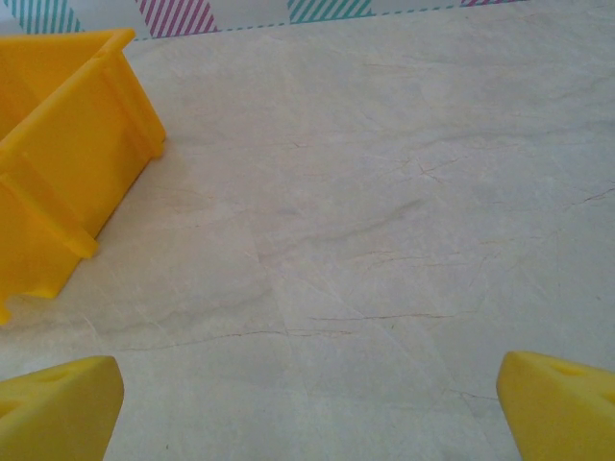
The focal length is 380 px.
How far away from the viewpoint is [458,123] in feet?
0.805

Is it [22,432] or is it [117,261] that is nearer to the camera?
[22,432]

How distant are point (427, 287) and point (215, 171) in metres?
0.157

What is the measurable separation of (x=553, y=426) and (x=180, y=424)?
0.449 feet

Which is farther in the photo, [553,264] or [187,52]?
[187,52]

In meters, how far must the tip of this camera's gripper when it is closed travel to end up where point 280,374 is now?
0.075

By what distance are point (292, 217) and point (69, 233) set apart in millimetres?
122

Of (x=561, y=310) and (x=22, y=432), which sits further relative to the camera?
(x=561, y=310)

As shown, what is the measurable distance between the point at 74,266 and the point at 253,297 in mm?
114

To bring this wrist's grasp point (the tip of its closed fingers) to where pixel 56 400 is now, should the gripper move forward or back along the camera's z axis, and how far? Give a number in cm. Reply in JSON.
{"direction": "back", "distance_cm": 2.2}

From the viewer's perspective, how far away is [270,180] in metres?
0.241

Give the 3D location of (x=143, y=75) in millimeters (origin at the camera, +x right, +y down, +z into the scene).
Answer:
(-157, -154, 370)

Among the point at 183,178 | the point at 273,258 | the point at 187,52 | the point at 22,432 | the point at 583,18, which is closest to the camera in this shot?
the point at 22,432

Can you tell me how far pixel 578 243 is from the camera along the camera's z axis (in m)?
0.177

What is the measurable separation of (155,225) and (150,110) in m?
0.086

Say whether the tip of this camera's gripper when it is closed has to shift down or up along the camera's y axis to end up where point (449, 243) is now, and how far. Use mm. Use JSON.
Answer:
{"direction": "up", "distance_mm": 29}

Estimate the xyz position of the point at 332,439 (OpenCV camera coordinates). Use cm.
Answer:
(1.1, 7.9, 14.3)

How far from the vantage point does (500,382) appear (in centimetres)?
9.3

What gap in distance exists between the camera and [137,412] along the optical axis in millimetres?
162

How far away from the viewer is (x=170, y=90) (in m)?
0.340

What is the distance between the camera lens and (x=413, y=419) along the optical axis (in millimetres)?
143

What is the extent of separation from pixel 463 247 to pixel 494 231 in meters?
0.018

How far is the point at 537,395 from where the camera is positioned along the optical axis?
7.9 cm

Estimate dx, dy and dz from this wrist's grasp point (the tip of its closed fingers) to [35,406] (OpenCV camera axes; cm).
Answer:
(-4.9, -0.4, -2.7)

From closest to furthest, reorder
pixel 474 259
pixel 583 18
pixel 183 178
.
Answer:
pixel 474 259
pixel 183 178
pixel 583 18

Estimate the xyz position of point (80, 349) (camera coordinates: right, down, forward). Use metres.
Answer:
(-0.111, 0.059, 0.187)

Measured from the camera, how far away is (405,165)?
0.229m
